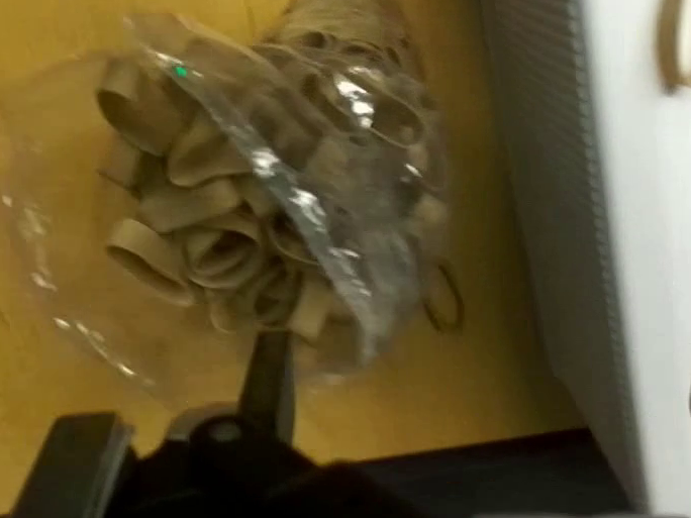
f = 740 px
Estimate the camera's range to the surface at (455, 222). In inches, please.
18.2in.
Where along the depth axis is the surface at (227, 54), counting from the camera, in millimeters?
249mm.
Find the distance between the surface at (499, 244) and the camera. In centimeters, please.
46.6cm.
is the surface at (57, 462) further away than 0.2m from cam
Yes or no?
No.
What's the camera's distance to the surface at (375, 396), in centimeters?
51.3cm.
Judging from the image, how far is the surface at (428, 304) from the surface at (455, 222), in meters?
0.059m.
